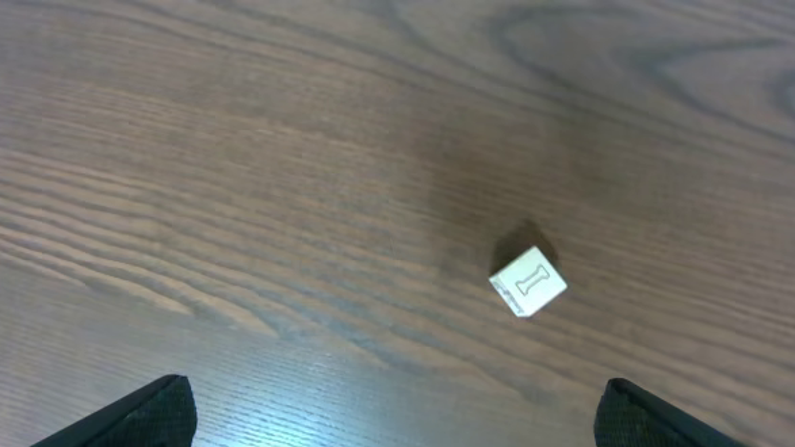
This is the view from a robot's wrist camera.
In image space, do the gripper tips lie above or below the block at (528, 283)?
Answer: below
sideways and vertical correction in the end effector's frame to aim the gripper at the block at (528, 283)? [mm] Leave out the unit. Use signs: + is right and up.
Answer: (80, -62)
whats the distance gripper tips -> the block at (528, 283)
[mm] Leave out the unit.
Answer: 182
